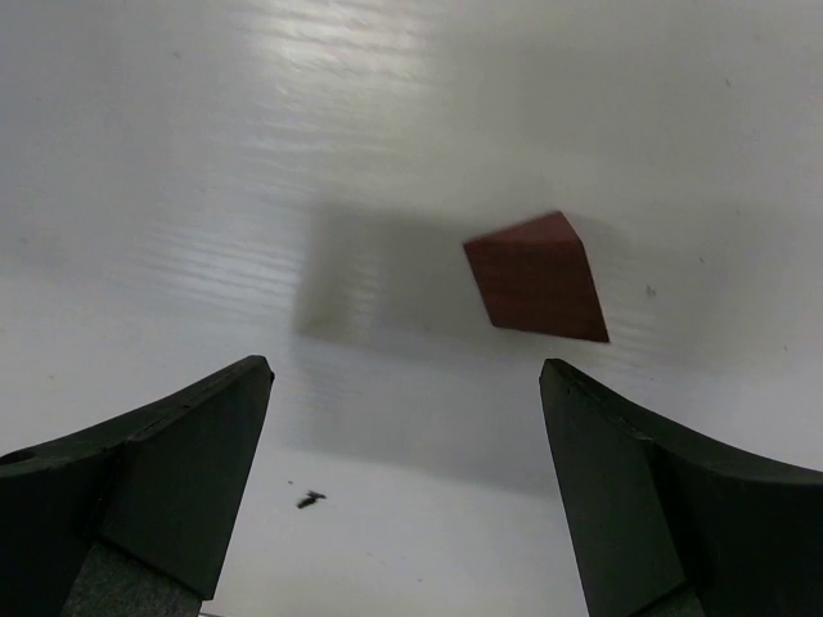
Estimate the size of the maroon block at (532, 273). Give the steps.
Actual size ≈ 3.3 cm
Edges: (517, 226), (552, 334)
Size in pixels = √((552 - 517)² + (334 - 226)²) = 114 px
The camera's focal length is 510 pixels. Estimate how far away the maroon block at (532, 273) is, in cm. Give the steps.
Depth = focal length × actual size / size in pixels = 510 × 3.3 / 114 = 14.8 cm
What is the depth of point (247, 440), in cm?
13.3
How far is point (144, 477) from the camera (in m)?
0.09
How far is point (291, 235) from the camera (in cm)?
15.1
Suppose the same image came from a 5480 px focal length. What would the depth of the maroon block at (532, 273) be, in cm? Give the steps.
Depth = focal length × actual size / size in pixels = 5480 × 3.3 / 114 = 158.6 cm
